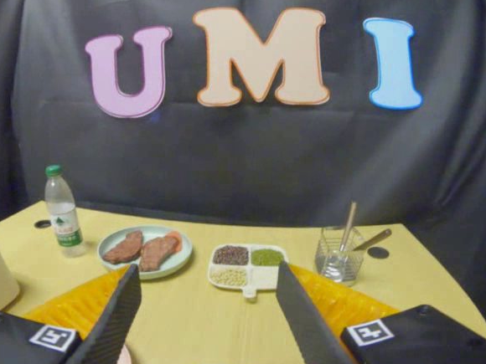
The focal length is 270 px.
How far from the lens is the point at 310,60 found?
56.6 cm

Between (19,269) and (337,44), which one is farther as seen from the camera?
(337,44)

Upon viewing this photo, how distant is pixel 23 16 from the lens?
0.574 meters

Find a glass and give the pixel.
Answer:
[338, 259]

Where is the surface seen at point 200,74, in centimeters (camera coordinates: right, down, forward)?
(-10.1, -30.2, 61.6)

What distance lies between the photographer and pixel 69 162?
2.561 ft

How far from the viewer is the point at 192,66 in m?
0.611

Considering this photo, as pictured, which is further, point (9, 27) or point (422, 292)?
point (9, 27)

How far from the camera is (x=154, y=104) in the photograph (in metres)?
0.664

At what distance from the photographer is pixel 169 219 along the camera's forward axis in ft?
2.649

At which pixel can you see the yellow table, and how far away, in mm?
[197,327], 378 mm

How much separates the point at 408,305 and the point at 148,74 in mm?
846

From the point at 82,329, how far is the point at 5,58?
1082 millimetres

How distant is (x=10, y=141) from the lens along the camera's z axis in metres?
0.727

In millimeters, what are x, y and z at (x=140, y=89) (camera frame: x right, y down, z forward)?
(-270, -280, 654)

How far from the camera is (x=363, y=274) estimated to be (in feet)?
1.643

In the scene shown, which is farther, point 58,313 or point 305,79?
point 305,79

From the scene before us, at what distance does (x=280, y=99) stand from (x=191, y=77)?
0.751 feet

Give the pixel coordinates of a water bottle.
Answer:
(63, 213)

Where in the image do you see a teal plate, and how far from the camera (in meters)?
[170, 267], 0.492 meters

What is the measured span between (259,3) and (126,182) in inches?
26.90
